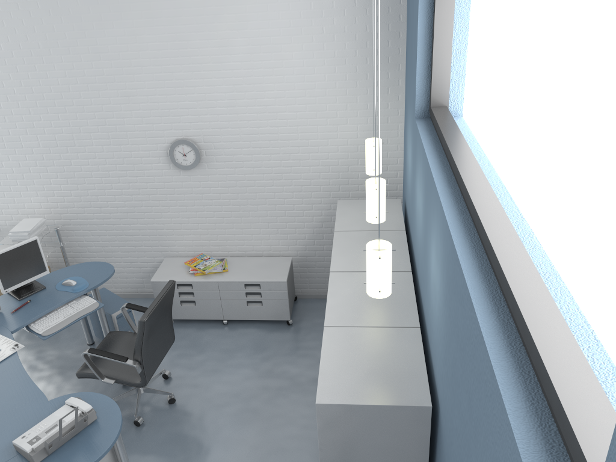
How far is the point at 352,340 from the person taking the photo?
2817 millimetres

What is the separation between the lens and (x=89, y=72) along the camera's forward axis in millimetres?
4430

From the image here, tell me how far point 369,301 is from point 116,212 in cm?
293

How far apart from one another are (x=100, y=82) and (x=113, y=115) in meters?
0.29

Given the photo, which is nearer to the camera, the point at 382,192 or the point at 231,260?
the point at 382,192

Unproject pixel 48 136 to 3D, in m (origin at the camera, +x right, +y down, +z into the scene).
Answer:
(-2.30, -0.83, 4.73)

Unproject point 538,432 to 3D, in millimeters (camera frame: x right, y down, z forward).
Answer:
(503, 440, 1166)

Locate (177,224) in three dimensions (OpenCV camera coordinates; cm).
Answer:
(-122, -6, 501)

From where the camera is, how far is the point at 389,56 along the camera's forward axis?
4147mm

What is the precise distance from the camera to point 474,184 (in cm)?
218

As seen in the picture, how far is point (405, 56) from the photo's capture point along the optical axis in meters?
4.14

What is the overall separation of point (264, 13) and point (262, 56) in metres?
0.32

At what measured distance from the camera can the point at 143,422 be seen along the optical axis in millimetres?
3912

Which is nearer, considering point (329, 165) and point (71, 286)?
point (71, 286)

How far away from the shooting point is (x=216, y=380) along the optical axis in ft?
14.0

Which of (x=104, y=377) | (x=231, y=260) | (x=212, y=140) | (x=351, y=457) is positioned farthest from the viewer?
(x=231, y=260)

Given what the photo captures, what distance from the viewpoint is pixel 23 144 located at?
479 cm

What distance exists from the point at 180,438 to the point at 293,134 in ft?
8.27

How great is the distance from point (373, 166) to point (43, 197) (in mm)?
3170

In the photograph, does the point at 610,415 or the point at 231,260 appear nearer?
the point at 610,415

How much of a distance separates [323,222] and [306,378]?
140 centimetres

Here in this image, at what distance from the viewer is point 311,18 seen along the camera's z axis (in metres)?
4.08

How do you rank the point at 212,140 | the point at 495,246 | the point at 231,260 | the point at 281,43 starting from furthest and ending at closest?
the point at 231,260 → the point at 212,140 → the point at 281,43 → the point at 495,246
